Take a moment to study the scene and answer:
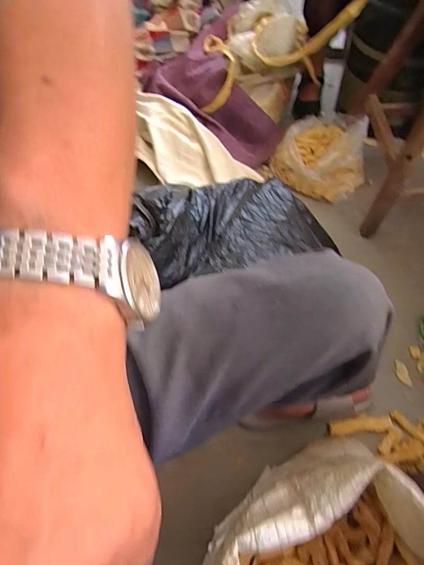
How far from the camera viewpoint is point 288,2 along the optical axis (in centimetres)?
107.9

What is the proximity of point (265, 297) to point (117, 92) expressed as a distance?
0.672ft

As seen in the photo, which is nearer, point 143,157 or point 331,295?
point 331,295

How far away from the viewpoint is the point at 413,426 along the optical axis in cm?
68.3

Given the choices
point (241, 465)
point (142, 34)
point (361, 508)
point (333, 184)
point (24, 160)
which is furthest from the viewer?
point (142, 34)

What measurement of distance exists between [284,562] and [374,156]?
41.12 inches

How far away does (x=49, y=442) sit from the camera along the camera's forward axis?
0.382 feet

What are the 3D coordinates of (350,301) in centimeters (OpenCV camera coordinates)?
(12.0, 1.6, 30.1)

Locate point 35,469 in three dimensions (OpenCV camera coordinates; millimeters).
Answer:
(-57, 60, 112)

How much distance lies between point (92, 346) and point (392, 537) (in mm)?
534

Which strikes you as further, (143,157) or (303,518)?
(143,157)

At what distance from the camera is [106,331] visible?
138mm

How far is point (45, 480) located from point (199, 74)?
1177 mm

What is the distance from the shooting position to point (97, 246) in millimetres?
140

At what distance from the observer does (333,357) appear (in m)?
0.317

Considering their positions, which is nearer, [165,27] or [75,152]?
[75,152]

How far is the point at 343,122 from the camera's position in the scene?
1.008 metres

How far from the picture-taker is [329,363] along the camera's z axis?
32.2 centimetres

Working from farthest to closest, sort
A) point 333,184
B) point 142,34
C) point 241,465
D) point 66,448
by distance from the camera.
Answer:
point 142,34, point 333,184, point 241,465, point 66,448

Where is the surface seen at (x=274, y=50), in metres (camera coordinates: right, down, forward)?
(0.178, -0.659, 0.988)

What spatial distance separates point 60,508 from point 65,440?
2.0cm

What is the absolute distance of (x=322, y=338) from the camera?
303mm

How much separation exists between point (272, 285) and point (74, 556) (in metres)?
0.244
